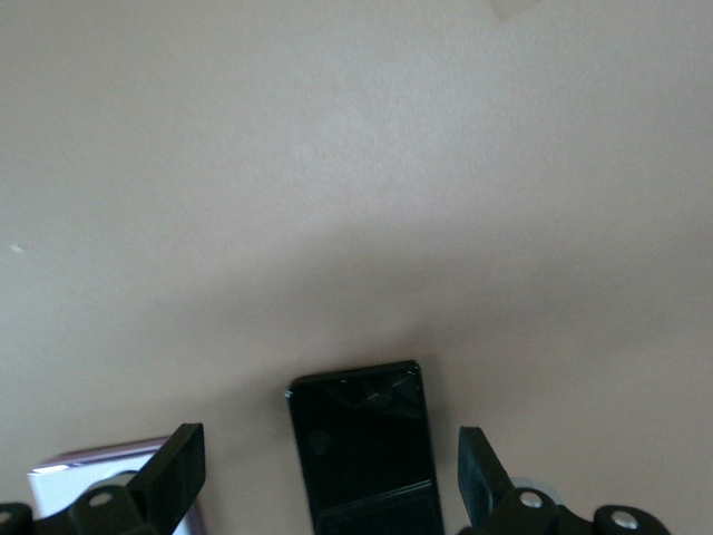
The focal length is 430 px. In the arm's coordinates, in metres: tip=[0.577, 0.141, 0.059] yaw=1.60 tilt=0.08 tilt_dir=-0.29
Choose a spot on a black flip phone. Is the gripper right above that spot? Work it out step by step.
Black flip phone: pixel (360, 420)
Spot straight below the gripper: (343, 372)
Gap right in the image ≈ 0.009 m
Gap up in the image ≈ -0.025 m
Image right, in the arm's axes = (cos(yaw), sin(yaw)) = (cos(1.60), sin(1.60)) = (-0.029, 1.000)
Image up, in the arm's axes = (-sin(yaw), cos(yaw)) = (-1.000, -0.029)
Move = gap right * image right + gap up * image up = 0.009 * (-0.029, 1.000) + (-0.025) * (-1.000, -0.029) = (0.025, 0.010) m
Goal = tip + move = (0.577, 0.141) + (0.025, 0.010) = (0.602, 0.151) m
Length of the move = sqrt(0.025^2 + 0.010^2) = 0.027 m
Lined up (within 0.02 m)? 0.027 >= 0.02, so no
